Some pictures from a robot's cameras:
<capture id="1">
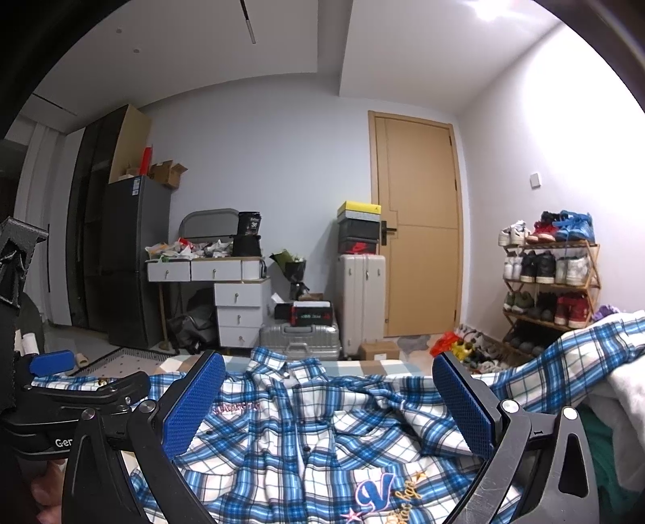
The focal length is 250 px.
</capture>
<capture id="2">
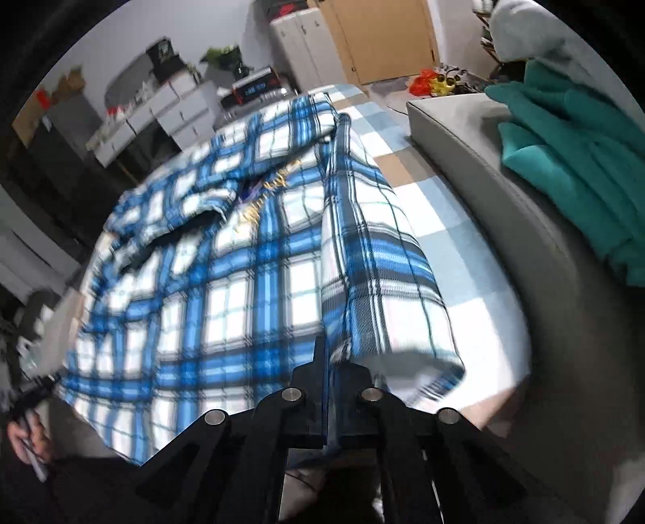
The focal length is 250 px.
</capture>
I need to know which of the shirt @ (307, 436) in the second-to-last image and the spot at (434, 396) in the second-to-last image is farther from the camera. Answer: Comparing how far the shirt @ (307, 436) in the second-to-last image and the spot at (434, 396) in the second-to-last image are from the camera, the farther is the spot at (434, 396) in the second-to-last image.
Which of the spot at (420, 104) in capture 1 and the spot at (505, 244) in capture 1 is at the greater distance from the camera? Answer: Of the spot at (420, 104) in capture 1 and the spot at (505, 244) in capture 1, the camera is farther from the spot at (420, 104) in capture 1.
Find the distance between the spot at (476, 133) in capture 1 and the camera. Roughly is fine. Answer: The image puts the spot at (476, 133) in capture 1 at a depth of 6 feet.
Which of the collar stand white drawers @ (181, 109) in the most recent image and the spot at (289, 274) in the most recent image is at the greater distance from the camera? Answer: Given the collar stand white drawers @ (181, 109) in the most recent image and the spot at (289, 274) in the most recent image, the farther one from the lens is the collar stand white drawers @ (181, 109) in the most recent image.
